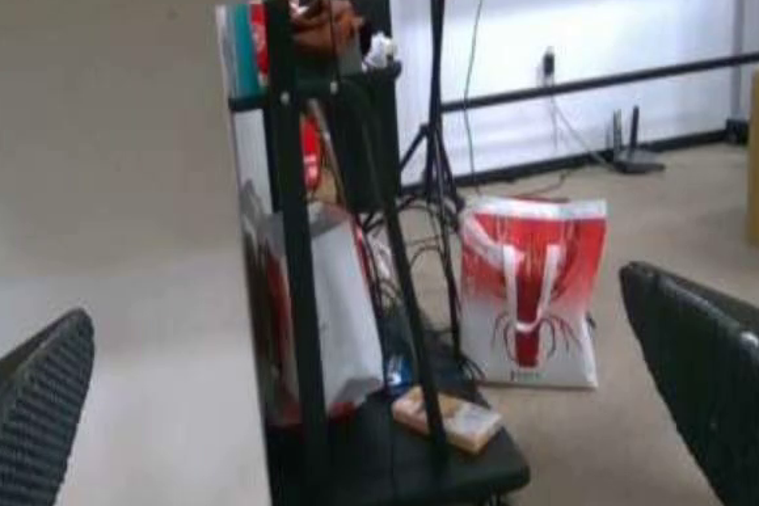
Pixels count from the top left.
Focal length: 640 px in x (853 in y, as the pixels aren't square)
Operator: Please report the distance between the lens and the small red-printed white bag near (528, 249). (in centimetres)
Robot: About 134.6 cm
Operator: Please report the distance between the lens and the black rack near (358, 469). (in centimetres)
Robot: About 109.8 cm
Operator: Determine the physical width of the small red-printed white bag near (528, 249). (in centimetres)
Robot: About 26.1 cm
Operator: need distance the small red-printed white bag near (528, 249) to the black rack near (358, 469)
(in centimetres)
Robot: About 53.6 cm
